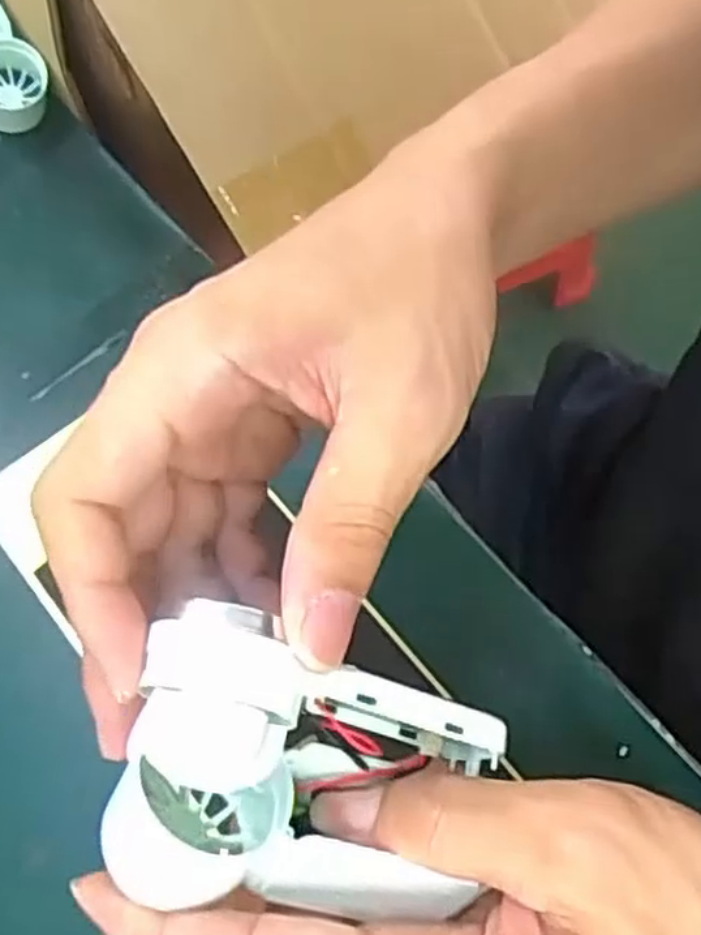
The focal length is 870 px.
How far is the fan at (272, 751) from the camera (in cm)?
20.1
